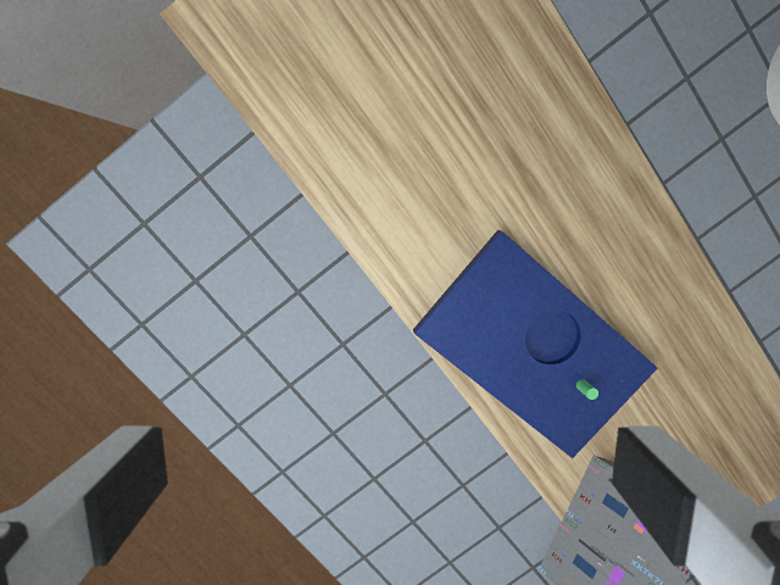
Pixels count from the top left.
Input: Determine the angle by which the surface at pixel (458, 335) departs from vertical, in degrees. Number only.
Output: 90
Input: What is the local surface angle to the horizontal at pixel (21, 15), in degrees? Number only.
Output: 90
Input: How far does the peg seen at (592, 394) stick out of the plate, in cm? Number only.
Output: 1.8
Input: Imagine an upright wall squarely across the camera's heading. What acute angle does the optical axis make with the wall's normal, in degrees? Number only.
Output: 78
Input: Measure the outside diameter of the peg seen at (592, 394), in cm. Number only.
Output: 0.9
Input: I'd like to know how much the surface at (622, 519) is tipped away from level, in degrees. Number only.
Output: 51
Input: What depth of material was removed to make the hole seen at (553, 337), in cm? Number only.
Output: 0.7
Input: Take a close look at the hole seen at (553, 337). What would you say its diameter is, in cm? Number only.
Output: 4.4
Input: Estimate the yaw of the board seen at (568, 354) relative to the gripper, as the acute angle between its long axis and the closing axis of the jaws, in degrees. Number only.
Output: 40
